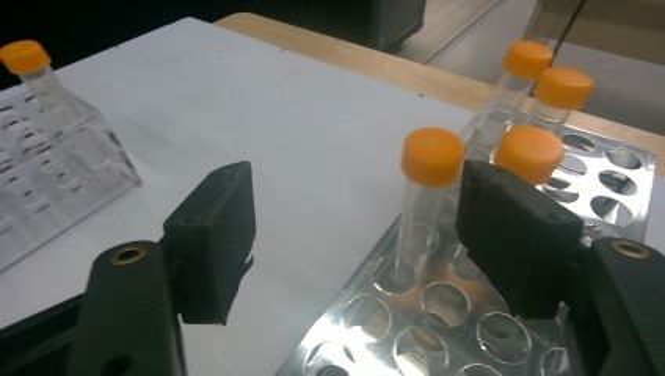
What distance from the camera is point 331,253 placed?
24.0cm

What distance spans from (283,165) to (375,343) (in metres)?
0.200

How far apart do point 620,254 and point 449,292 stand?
0.084m

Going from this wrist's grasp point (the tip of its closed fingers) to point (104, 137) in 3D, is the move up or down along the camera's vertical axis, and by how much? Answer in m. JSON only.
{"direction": "up", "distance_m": 0.046}

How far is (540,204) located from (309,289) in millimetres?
170

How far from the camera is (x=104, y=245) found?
0.247 m

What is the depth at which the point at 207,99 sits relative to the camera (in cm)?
37.5

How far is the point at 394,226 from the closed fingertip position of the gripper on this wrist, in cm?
5.8

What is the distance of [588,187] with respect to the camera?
0.180 metres

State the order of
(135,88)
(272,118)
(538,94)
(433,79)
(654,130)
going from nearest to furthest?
(538,94)
(272,118)
(135,88)
(433,79)
(654,130)

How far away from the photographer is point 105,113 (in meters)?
0.358

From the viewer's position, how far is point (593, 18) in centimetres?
111.3

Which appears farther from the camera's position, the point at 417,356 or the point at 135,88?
the point at 135,88

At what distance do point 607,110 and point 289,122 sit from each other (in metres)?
1.733

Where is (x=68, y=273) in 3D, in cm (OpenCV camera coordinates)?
(-18.0, 5.8, 23.2)

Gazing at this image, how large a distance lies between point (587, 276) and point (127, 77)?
0.479m

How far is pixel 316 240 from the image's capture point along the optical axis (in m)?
0.248

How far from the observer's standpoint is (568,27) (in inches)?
45.52

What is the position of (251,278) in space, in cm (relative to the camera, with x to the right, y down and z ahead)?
(-5.3, 6.0, 22.8)

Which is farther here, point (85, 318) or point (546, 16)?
point (546, 16)

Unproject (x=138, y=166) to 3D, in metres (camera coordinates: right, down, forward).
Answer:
(-0.172, -0.020, 0.303)

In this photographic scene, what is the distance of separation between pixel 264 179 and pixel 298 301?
0.115 metres

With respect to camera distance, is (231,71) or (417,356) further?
(231,71)

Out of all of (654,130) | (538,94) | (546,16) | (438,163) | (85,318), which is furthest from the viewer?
(654,130)

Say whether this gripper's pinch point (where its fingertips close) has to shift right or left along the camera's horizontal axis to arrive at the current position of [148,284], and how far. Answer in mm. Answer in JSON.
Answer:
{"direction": "left", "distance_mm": 41}

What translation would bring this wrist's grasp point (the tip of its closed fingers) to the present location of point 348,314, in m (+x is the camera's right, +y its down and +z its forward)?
(-0.002, 0.042, 0.024)

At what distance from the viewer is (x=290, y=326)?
0.674 ft
